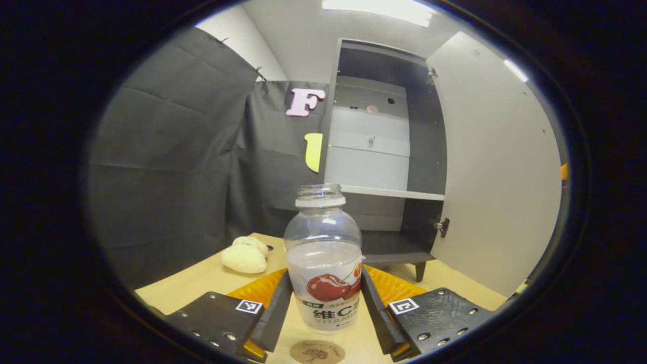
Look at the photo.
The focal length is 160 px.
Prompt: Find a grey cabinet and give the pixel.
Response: (383, 151)

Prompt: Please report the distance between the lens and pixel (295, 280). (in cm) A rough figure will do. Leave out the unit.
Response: 10

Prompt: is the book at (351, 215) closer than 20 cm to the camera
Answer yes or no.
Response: not in view

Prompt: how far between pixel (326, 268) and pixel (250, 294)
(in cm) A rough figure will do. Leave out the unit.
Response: 6

